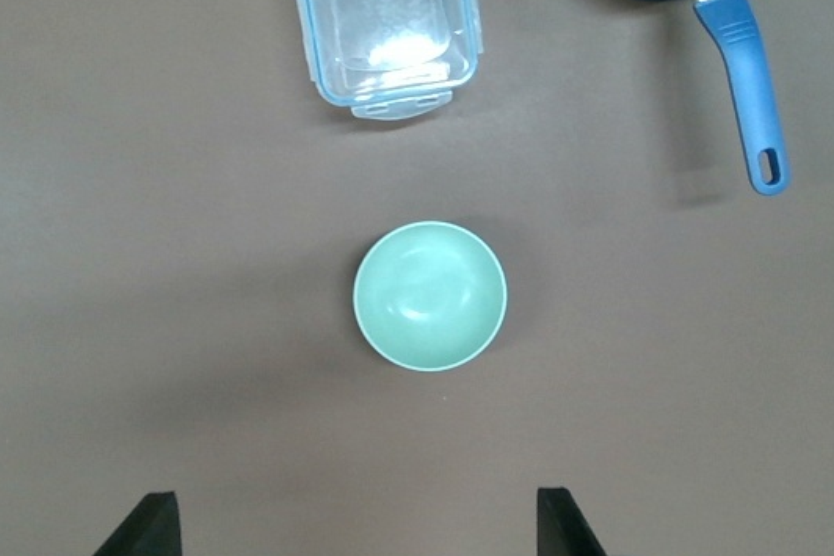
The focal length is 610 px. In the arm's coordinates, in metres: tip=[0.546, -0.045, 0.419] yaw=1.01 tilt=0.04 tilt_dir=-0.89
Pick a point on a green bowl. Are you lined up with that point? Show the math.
Green bowl: at (431, 284)
Spot straight below the gripper: (389, 275)
Error right in the image: about 0.041 m
Error up in the image: about -0.010 m
Image right, in the arm's axes = (cos(yaw), sin(yaw)) = (cos(1.01), sin(1.01)) = (0.532, 0.847)
Image up, in the arm's axes = (-sin(yaw), cos(yaw)) = (-0.847, 0.532)
Move = error right * image right + error up * image up = 0.041 * (0.532, 0.847) + (-0.010) * (-0.847, 0.532) = (0.030, 0.029) m
New position = tip + move = (0.546, -0.045) + (0.030, 0.029) = (0.576, -0.016) m
Distance to move = sqrt(0.030^2 + 0.029^2) = 0.042 m
Lined up (within 0.02 m)? 0.042 >= 0.02, so no
